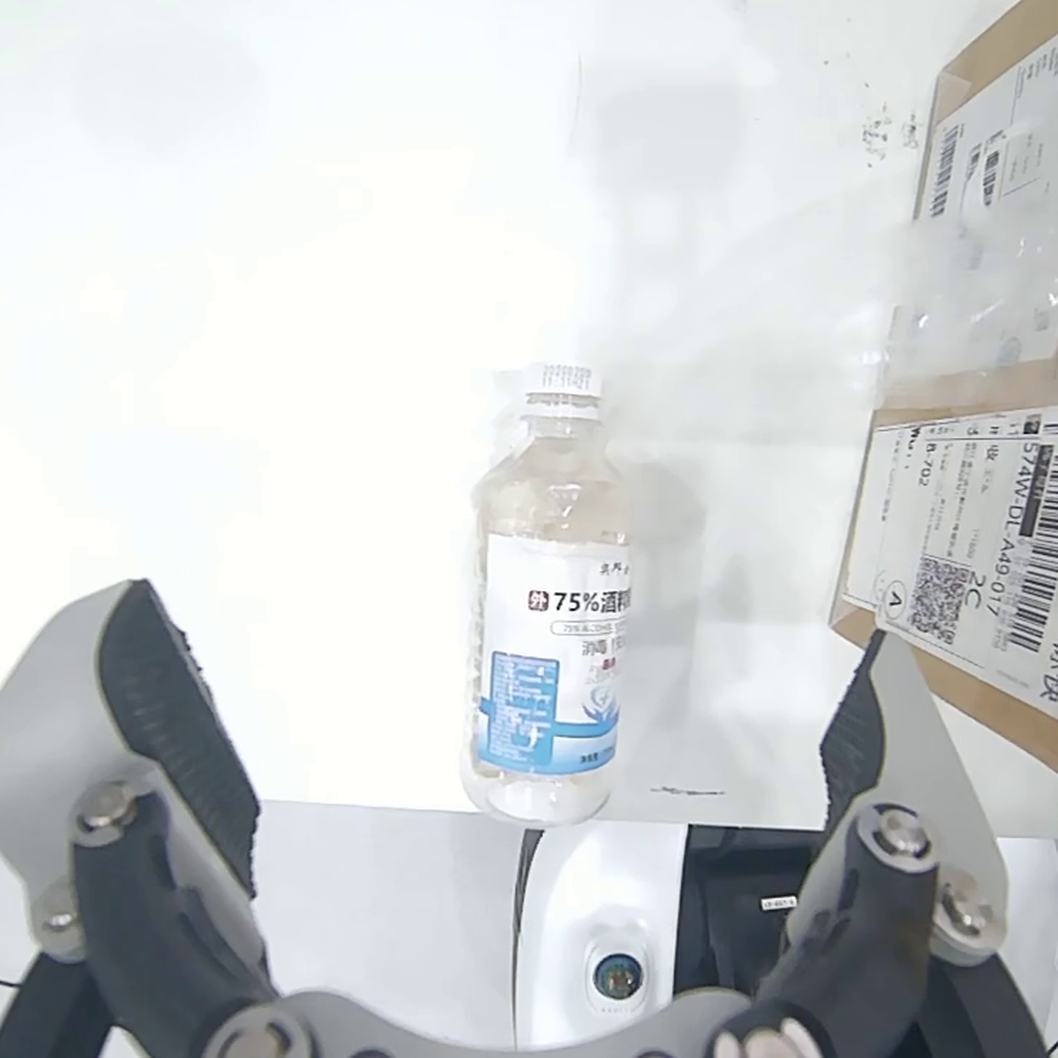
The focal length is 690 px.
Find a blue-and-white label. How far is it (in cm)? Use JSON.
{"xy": [553, 631], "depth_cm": 24.8}
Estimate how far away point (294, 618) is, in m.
0.317
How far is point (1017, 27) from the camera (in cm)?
20.8
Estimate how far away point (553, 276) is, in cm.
28.1
